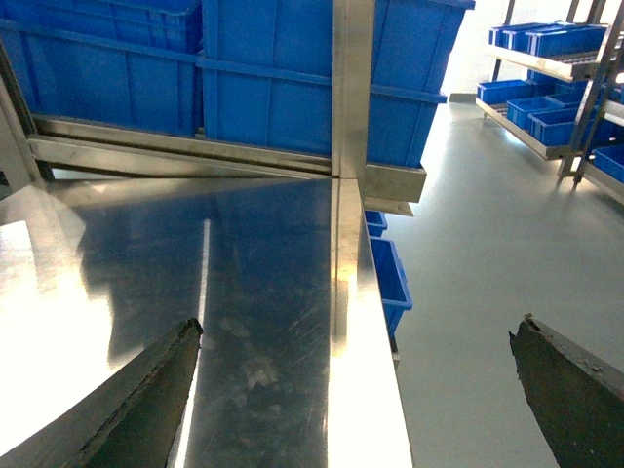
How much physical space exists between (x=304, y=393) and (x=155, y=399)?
0.270m

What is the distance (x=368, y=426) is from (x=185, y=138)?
0.649 meters

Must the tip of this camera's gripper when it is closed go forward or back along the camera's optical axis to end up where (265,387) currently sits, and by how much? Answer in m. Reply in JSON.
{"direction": "forward", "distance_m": 0.236}

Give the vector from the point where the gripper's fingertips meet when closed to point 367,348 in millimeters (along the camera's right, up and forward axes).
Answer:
(39, -80, 277)

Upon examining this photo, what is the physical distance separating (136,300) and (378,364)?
274 millimetres

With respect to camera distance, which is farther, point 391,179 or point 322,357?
point 391,179

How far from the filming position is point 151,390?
0.263ft

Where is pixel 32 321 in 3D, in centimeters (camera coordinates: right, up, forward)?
(-29.7, -8.2, 40.6)

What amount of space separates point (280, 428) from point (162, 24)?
76.1 cm

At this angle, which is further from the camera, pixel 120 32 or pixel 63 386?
pixel 120 32

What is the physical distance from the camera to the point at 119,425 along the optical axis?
7.1cm

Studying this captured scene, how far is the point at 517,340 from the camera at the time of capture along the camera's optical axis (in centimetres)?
10.5

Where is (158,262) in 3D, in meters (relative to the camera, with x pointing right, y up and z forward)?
(-0.205, -0.026, 0.503)

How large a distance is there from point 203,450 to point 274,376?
0.271ft

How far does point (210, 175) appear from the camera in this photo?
769 mm

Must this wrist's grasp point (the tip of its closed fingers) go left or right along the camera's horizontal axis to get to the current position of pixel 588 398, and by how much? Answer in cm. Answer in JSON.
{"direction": "right", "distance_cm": 4.3}

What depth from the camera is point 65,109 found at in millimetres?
828

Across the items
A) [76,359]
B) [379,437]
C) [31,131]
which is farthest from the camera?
[31,131]

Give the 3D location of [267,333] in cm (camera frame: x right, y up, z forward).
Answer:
(-5.1, -9.2, 39.4)

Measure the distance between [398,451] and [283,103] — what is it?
0.648 meters

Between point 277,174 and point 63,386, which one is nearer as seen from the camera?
point 63,386

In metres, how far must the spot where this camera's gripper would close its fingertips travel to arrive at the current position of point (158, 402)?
0.048

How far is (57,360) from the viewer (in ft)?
1.183

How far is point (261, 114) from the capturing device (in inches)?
30.40

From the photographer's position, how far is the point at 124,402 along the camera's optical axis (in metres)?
0.072

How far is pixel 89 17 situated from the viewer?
73.5cm

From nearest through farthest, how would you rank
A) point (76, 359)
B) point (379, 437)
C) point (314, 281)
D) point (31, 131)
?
1. point (379, 437)
2. point (76, 359)
3. point (314, 281)
4. point (31, 131)
